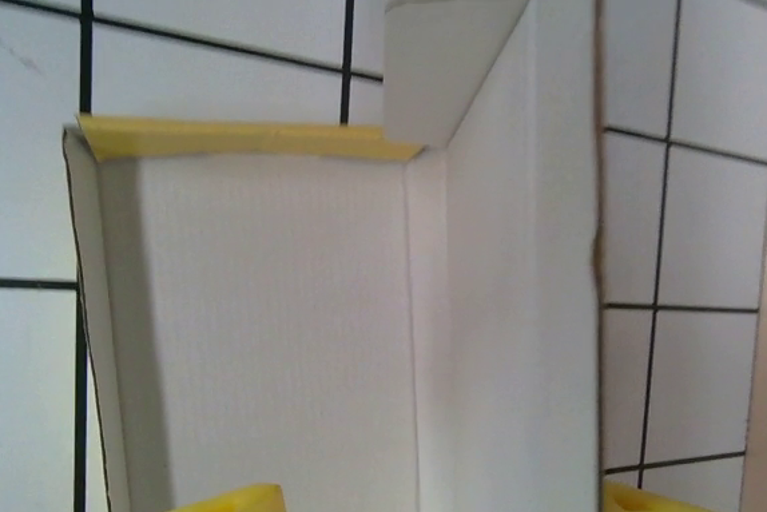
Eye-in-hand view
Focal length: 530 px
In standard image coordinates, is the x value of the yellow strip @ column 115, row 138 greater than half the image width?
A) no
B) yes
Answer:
A) no
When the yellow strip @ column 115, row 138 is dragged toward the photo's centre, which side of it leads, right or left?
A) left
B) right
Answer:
B) right
